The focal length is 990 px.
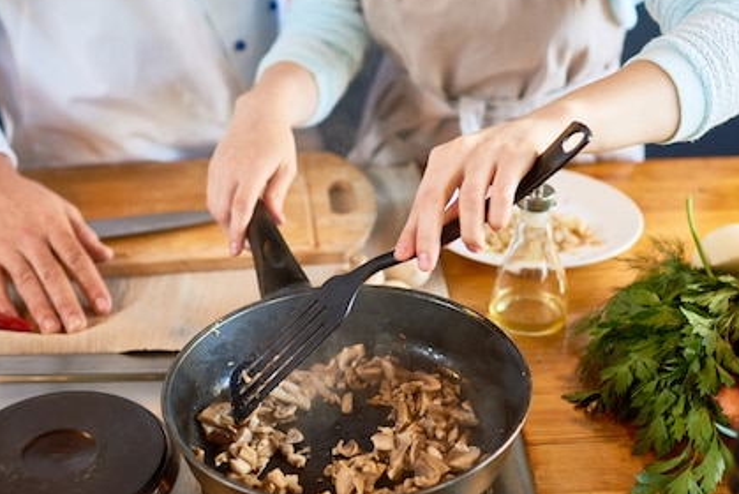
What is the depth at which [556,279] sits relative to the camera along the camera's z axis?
1.09m

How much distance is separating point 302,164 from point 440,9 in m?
0.31

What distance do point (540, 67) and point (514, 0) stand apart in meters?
0.10

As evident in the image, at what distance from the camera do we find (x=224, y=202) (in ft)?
3.56

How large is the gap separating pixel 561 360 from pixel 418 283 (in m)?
0.20

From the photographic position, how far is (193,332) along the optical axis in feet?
3.62

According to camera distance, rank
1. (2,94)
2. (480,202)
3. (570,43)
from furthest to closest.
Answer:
(2,94) → (570,43) → (480,202)

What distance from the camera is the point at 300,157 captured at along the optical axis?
4.81ft

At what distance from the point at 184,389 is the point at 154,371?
6.4 inches

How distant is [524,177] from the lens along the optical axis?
89cm

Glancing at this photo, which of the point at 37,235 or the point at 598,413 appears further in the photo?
the point at 37,235

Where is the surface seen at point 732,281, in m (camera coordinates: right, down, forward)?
(0.35, 0.03, 0.95)

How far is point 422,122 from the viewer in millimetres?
1458

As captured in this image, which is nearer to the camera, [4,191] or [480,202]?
[480,202]

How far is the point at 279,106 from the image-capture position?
1191 mm

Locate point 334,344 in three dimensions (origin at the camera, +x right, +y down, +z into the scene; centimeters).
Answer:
(-4, 10, 101)

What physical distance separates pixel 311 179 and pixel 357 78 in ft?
0.71

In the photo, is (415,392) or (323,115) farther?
(323,115)

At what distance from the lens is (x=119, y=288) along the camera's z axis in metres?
1.20

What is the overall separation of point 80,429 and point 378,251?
1.61 feet

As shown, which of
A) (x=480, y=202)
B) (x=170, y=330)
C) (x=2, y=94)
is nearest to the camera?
(x=480, y=202)

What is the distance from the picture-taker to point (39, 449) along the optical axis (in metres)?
0.90

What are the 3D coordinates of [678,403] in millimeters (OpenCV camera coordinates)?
(274, 139, 886)
